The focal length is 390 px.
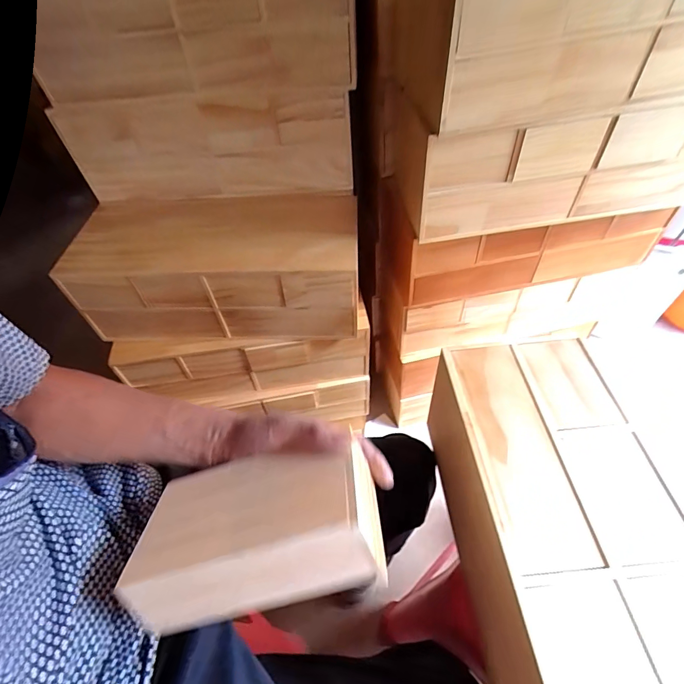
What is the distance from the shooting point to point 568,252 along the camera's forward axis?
2.203 ft

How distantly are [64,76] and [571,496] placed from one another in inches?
35.17

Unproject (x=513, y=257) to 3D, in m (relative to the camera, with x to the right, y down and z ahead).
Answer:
(0.290, -0.142, 0.660)

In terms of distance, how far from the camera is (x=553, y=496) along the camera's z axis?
345 mm

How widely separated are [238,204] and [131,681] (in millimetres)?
661

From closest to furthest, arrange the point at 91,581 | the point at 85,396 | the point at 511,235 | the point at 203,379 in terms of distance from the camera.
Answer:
the point at 91,581 < the point at 85,396 < the point at 511,235 < the point at 203,379

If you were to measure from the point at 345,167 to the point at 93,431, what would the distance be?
0.583 meters

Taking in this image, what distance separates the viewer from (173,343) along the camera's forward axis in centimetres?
72.0

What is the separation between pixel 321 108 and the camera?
61.4 centimetres

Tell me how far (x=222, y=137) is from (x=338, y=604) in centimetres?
96.5

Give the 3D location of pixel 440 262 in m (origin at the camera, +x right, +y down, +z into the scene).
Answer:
(0.163, -0.132, 0.647)

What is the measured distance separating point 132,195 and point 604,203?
77.5cm

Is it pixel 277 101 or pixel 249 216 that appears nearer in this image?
pixel 277 101

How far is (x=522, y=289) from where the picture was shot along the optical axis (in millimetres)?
741

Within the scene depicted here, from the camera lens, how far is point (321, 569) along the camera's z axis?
28.8 centimetres

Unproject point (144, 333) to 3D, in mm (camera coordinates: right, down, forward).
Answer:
(-358, -15, 707)

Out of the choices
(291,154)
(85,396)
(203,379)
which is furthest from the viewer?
(203,379)

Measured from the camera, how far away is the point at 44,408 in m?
0.374

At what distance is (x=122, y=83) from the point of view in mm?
643

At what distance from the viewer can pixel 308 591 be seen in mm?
297

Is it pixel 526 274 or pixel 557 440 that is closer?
pixel 557 440

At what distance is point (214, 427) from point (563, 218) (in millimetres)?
562

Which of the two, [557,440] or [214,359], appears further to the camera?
[214,359]
